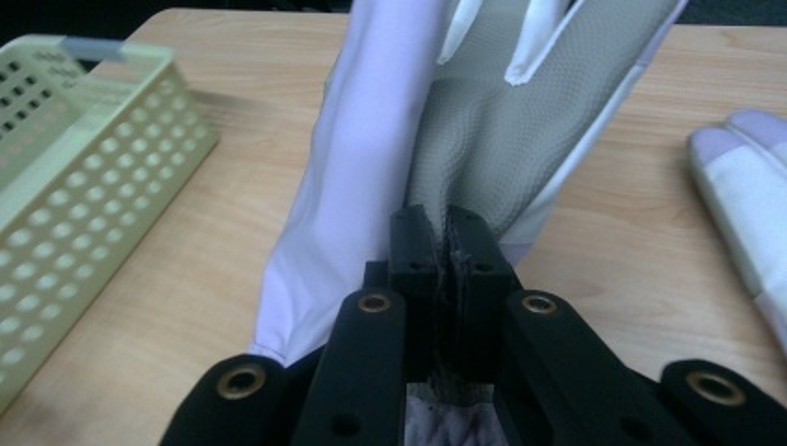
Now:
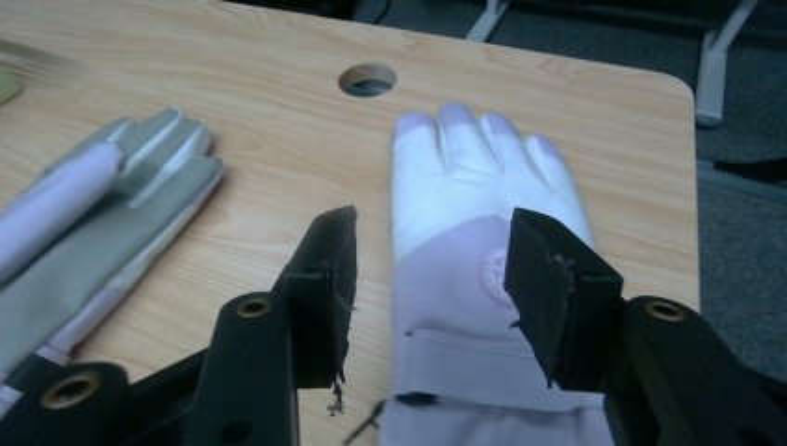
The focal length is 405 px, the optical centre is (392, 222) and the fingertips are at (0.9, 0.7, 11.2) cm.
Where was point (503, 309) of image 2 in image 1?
out of view
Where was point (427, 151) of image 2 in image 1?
[771, 177]
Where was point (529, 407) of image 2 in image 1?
out of view
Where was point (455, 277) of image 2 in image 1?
out of view
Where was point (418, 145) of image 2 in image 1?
[753, 171]
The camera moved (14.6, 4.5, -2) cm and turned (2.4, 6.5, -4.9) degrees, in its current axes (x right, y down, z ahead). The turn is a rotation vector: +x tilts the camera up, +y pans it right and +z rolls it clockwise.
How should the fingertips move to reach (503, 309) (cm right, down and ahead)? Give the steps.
Match in image 1: out of view, so can't triangulate
Depth ~ 18.0 cm
Right of the camera = (x - centre x) * depth / focal length = (503 - 392) * 18.0 / 405 = 4.9 cm
Down from the camera = (y - centre y) * depth / focal length = (309 - 222) * 18.0 / 405 = 3.9 cm
From the fingertips = (right, down, depth) - fingertips = (4.9, 3.9, 18.0) - (0.9, 0.7, 11.2) = (4.0, 3.2, 6.8) cm
Between the fingers? no
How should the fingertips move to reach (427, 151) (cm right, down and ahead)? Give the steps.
Match in image 1: (771, 177)
Lens distortion: small
With the camera's turn undone = (771, 177) rotated by (-2.4, -6.5, 4.9) degrees = (694, 225)
Disparity in x = 694 - 427 = 267 px
Pixels from centre = 694 - 392 = 302 px
Depth = (focal length * move right - pixels from centre * move ahead) / disparity = (405 * 14.6 - 302 * (-2)) / 267 = (5913 - (-604)) / 267 = 6517 / 267 = 24.4 cm
Right of the camera = (x - centre x) * depth / focal length = (427 - 392) * 24.4 / 405 = 2.1 cm
Down from the camera = (y - centre y) * depth / focal length = (151 - 222) * 24.4 / 405 = -4.3 cm
From the fingertips = (right, down, depth) - fingertips = (2.1, -4.3, 24.4) - (0.9, 0.7, 11.2) = (1.2, -5.0, 13.2) cm
Between the fingers? no
